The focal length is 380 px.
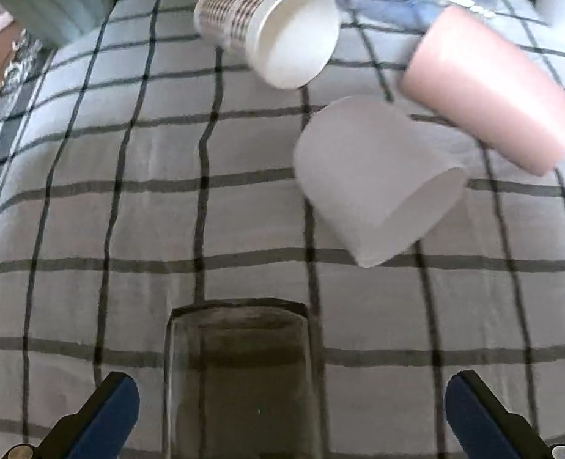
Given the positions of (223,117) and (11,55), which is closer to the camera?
(223,117)

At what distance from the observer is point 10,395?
0.175 meters

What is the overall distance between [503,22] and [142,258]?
14.92 inches

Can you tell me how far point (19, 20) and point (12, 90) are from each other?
0.251ft

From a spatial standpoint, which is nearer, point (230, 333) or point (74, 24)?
point (230, 333)

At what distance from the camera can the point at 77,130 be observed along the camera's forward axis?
0.835 feet

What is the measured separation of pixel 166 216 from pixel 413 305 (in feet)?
0.484

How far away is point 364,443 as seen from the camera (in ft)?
0.512

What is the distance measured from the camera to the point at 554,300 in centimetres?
17.5

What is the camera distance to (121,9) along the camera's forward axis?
0.331 meters

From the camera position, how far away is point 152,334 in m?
0.187

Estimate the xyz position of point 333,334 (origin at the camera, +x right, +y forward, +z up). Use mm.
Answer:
(25, 180, -52)

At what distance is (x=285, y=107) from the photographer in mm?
243

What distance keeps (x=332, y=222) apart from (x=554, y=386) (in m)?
0.155

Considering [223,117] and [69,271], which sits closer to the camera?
[69,271]

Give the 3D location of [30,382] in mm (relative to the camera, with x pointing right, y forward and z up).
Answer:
(-155, 178, -88)

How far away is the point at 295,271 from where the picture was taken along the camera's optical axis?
19.6 cm

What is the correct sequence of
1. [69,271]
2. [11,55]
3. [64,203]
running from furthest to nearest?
[11,55] → [64,203] → [69,271]

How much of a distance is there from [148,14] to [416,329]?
0.362 m

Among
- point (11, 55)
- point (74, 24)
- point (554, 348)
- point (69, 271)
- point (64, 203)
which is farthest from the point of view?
point (11, 55)

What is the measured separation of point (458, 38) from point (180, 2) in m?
0.273

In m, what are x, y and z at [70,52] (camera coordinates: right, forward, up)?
(-0.214, 0.308, 0.185)

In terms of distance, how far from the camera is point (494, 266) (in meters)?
0.187
